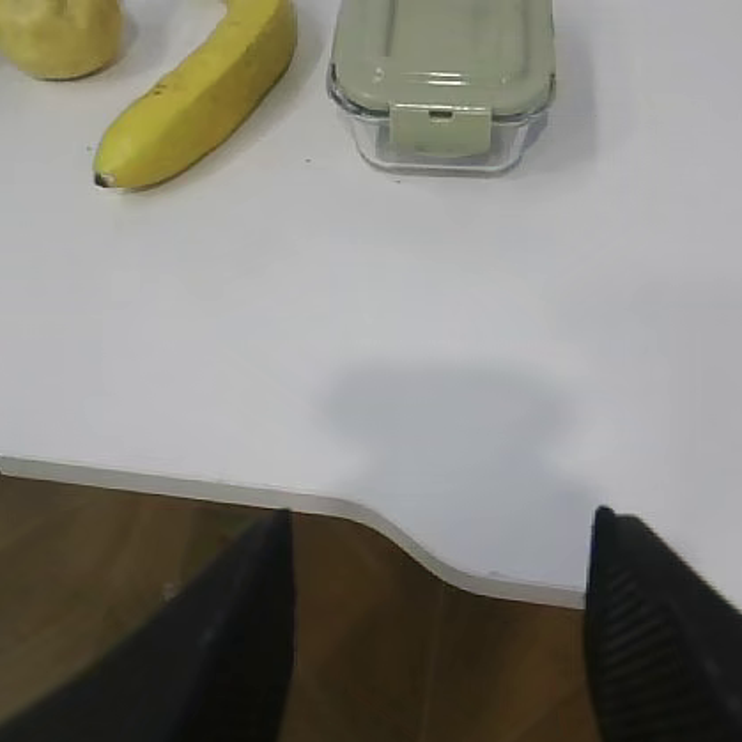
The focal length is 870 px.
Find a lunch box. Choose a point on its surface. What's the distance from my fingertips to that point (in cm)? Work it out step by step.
Where the fingertips would meet: pixel (438, 574), depth ≈ 12.1 cm
Lunch box: pixel (443, 80), depth ≈ 39.1 cm
Ahead = object depth - fingertip depth = 39.1 - 12.1 = 27.0 cm
Right of the fingertips ≈ 0.0 cm
Down from the fingertips ≈ -16.5 cm
Total distance = √(ahead² + right² + down²) = √(27.0² + 0.0² + (-16.5)²) = 31.6 cm
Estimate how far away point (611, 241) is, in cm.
41.9
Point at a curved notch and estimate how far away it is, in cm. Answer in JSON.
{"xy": [409, 541], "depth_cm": 33.5}
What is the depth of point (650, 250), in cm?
41.7
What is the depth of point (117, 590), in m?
1.161
